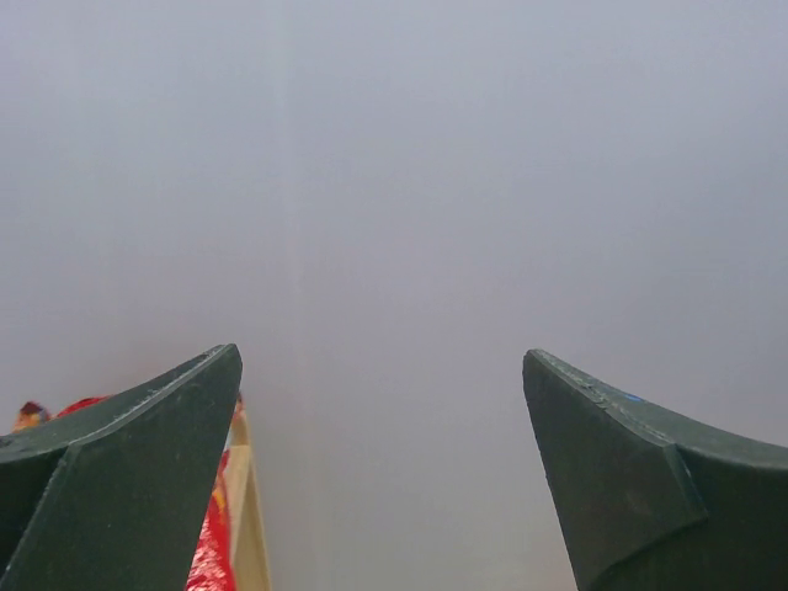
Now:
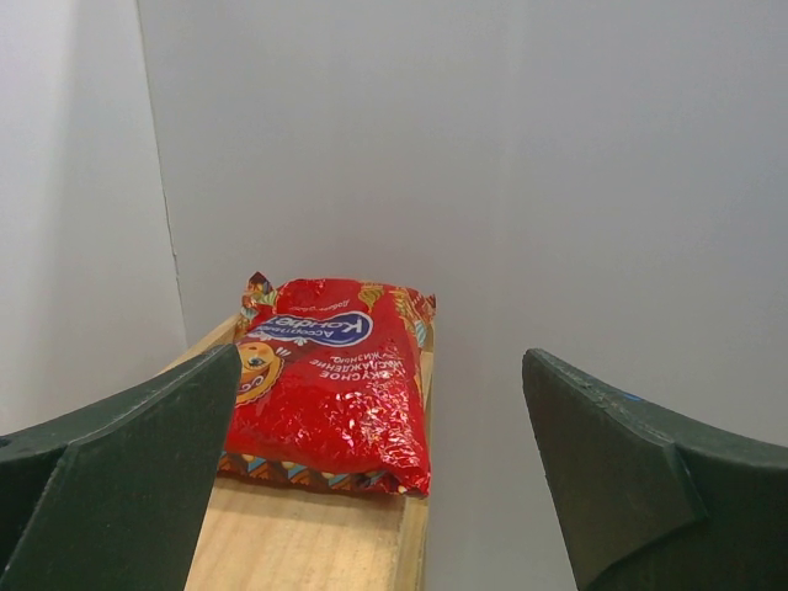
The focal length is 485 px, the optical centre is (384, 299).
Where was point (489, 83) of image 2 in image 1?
[266, 178]
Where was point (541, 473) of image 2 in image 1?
[380, 533]
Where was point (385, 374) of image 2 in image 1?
hidden
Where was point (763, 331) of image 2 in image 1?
hidden
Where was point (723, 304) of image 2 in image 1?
[500, 349]
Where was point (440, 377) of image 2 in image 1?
[264, 463]
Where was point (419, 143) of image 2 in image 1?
[205, 239]
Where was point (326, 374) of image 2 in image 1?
hidden
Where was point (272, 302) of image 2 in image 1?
hidden
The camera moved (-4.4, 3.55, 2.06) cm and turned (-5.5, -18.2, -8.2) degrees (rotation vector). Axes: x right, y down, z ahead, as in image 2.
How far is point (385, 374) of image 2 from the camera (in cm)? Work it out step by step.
Same point in image 1: hidden, so can't triangulate
Depth ≈ 34.7 cm
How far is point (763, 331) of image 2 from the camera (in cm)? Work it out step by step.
Same point in image 1: hidden, so can't triangulate
Depth ≈ 52.5 cm
